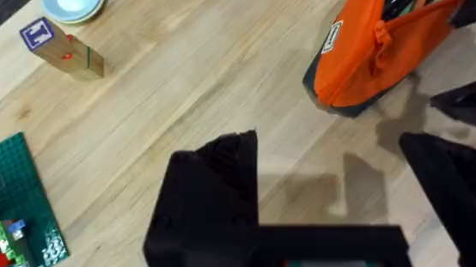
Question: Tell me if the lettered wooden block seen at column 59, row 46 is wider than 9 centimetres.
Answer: no

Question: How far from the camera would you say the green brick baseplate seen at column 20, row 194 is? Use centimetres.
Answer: The green brick baseplate seen at column 20, row 194 appears at a camera distance of 36 centimetres.

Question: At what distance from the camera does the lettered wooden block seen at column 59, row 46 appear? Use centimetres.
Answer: The estimated depth of the lettered wooden block seen at column 59, row 46 from the camera is 32 centimetres.

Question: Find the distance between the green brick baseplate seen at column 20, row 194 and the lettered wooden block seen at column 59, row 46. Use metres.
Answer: Between the green brick baseplate seen at column 20, row 194 and the lettered wooden block seen at column 59, row 46, the distance is 0.18 metres.

